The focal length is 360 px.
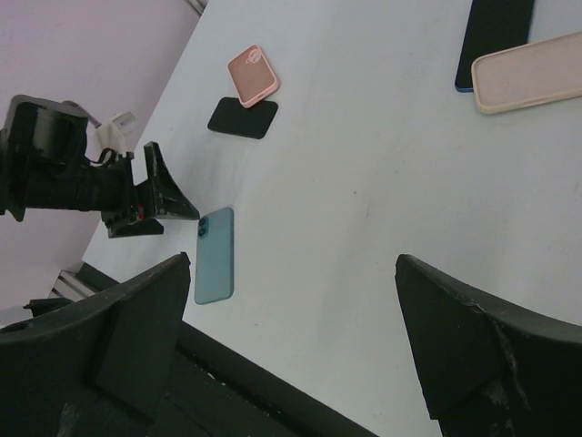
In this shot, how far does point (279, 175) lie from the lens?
21.27 inches

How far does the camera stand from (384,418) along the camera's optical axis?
35.1 centimetres

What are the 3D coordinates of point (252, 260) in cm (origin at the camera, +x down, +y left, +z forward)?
(5.7, 6.1, 51.0)

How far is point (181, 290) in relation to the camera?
0.14 meters

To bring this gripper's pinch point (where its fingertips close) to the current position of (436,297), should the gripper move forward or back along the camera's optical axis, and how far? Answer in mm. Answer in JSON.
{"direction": "back", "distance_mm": 42}

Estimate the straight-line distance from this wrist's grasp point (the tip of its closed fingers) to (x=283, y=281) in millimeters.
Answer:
327

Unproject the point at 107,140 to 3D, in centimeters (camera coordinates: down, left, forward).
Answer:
(-10.8, 25.2, 47.6)

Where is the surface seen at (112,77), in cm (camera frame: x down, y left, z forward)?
(-31.8, 40.7, 78.4)

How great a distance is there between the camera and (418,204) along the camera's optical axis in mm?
409

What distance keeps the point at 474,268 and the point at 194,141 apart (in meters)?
0.54

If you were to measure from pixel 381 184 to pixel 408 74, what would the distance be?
0.543ft

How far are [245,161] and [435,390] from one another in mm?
520

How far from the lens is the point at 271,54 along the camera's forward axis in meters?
0.66

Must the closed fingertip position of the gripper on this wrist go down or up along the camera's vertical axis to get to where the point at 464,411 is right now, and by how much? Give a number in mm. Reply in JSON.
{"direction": "down", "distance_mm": 32}

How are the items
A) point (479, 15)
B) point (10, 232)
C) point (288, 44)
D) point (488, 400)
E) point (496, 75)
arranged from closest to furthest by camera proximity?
1. point (488, 400)
2. point (496, 75)
3. point (479, 15)
4. point (288, 44)
5. point (10, 232)

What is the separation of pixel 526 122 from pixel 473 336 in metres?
0.38

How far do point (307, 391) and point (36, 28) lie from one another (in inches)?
31.26

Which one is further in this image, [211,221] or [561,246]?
[211,221]

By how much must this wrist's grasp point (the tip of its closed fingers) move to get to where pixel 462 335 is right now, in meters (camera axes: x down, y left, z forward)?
(0.013, -0.045, -0.058)

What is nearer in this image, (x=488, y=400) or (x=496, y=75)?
(x=488, y=400)

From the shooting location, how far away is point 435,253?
1.247 ft

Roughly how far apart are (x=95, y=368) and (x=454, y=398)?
0.300 feet

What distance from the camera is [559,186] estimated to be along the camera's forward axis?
34.0 centimetres

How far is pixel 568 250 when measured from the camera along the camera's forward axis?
1.043 ft

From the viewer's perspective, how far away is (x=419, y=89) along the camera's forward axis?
0.46 m

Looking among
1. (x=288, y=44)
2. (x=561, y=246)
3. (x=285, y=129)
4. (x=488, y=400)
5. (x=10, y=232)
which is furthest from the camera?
(x=10, y=232)
